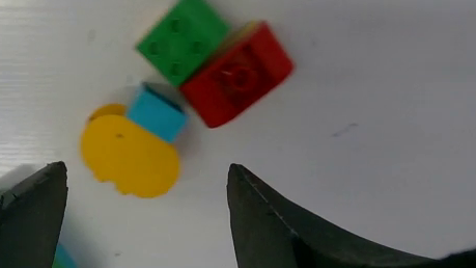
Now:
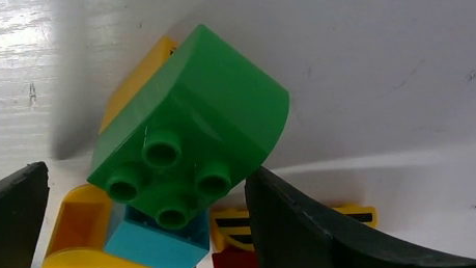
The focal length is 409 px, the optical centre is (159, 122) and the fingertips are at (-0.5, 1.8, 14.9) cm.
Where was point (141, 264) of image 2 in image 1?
[147, 131]
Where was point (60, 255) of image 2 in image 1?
[97, 121]
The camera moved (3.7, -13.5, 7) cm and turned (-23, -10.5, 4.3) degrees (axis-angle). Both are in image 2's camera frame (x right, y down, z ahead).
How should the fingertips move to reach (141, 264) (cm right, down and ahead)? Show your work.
Match in image 1: (147, 131)
Lens distortion: small
With the camera's turn undone = (147, 131) rotated by (23, 10.5, -4.3) degrees = (220, -44)
Parallax in y = -44 - 264 = -308 px
Pixels from centre = -44 - 122 = -166 px
Depth = (focal length * move down - pixels from centre * move ahead) / parallax = (409 * (-13.5) - (-166) * 7) / (-308) = (-5521.5 - (-1162)) / (-308) = -4359.5 / (-308) = 14.2 cm
Right of the camera = (x - centre x) * depth / focal length = (141 - 159) * 14.2 / 409 = -0.6 cm
Down from the camera = (y - centre y) * depth / focal length = (264 - 122) * 14.2 / 409 = 4.9 cm
Offset = (right, down, depth) - fingertips = (-0.6, 4.9, 14.2) - (-0.5, 1.8, 14.9) = (-0.1, 3.1, -0.7) cm
Between the fingers? maybe
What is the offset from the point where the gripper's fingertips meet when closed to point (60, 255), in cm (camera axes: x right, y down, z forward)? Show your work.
Match in image 1: (97, 121)
Lens distortion: small
With the camera's turn undone = (97, 121) rotated by (23, 10.5, -4.3) degrees = (165, -50)
Parallax in y = -50 - 255 = -305 px
Pixels from centre = -50 - 122 = -172 px
Depth = (focal length * move down - pixels from centre * move ahead) / parallax = (409 * (-13.5) - (-172) * 7) / (-305) = (-5521.5 - (-1204)) / (-305) = -4317.5 / (-305) = 14.2 cm
Right of the camera = (x - centre x) * depth / focal length = (60 - 159) * 14.2 / 409 = -3.4 cm
Down from the camera = (y - centre y) * depth / focal length = (255 - 122) * 14.2 / 409 = 4.6 cm
Offset = (right, down, depth) - fingertips = (-3.4, 4.6, 14.2) - (-0.5, 1.8, 14.9) = (-2.9, 2.8, -0.7) cm
Between the fingers? maybe
